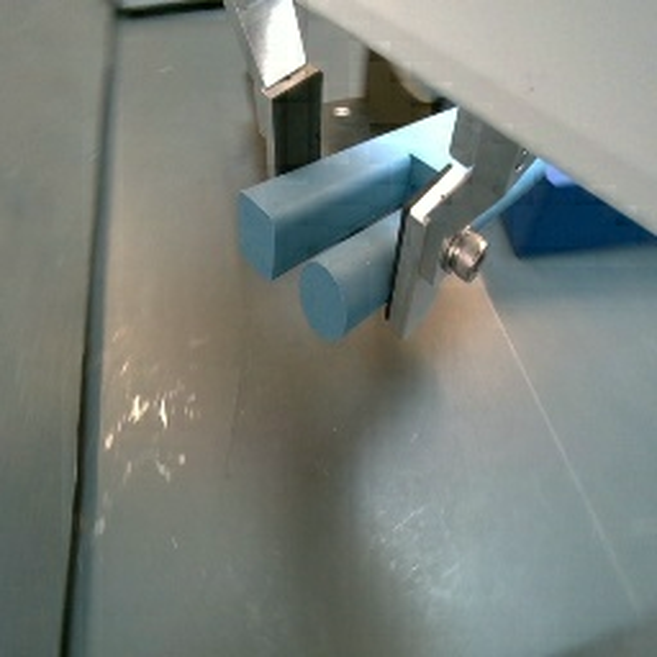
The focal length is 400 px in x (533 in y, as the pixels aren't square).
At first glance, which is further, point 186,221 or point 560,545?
point 186,221

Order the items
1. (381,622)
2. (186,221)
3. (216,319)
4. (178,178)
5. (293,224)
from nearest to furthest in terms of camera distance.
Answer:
1. (293,224)
2. (381,622)
3. (216,319)
4. (186,221)
5. (178,178)

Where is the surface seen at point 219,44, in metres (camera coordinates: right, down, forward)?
(-0.103, -0.217, 0.403)

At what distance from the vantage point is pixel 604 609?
0.184 meters

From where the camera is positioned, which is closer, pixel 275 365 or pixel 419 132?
pixel 419 132

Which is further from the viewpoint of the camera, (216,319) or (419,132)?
(216,319)

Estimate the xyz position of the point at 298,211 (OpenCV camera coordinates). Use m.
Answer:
(-0.008, -0.032, 0.145)

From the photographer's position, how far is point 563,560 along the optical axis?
0.193 m

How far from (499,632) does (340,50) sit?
39.1cm

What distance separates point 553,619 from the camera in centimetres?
18.1

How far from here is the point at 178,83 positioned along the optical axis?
1.213 feet

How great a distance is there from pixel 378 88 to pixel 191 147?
0.155m

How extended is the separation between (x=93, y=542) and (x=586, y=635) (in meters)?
0.230

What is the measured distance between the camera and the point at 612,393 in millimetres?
235

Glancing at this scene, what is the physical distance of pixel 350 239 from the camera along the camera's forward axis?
14.1 cm

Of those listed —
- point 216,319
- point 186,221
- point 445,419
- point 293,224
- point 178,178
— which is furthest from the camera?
point 178,178

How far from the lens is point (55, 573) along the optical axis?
0.566ft

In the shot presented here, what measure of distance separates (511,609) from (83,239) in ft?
0.952

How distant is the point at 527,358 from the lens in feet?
0.803

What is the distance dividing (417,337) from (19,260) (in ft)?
0.759

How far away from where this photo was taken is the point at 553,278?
10.80 inches

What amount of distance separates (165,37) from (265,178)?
0.664ft

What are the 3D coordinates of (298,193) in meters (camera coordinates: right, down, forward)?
(-0.008, -0.038, 0.148)
